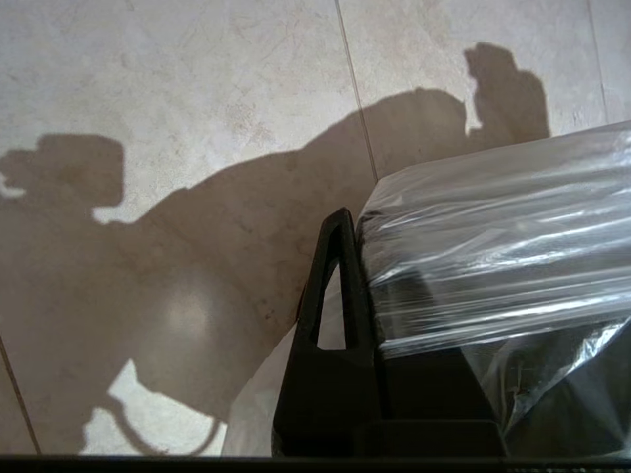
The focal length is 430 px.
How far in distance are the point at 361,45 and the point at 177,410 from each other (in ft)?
1.077

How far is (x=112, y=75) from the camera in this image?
11.46 inches

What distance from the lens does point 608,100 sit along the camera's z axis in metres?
0.447

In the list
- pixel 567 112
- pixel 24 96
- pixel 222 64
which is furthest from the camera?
pixel 567 112

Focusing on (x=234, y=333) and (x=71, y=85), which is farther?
(x=234, y=333)

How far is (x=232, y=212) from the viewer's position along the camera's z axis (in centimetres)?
33.2

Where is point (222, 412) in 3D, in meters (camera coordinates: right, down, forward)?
(-0.076, 0.143, 0.341)

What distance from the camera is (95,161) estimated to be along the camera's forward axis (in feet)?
0.957

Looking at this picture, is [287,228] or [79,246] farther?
[287,228]

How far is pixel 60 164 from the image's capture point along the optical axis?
0.285 metres

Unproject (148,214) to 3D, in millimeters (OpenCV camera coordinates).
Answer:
(-122, -16, 308)

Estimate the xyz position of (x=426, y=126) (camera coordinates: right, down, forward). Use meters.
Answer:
(0.097, -0.098, 0.378)

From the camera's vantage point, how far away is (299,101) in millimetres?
338

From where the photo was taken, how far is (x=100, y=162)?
293 millimetres

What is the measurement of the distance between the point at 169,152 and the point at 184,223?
0.173ft

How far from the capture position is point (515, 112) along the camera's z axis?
1.340ft

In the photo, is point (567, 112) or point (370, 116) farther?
point (567, 112)

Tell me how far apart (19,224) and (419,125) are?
315mm

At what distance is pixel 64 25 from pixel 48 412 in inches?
10.50

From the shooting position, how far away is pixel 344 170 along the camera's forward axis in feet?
1.165

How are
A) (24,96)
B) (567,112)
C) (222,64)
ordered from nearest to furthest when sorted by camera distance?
(24,96), (222,64), (567,112)

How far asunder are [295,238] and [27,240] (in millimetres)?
189

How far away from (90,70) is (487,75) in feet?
1.087
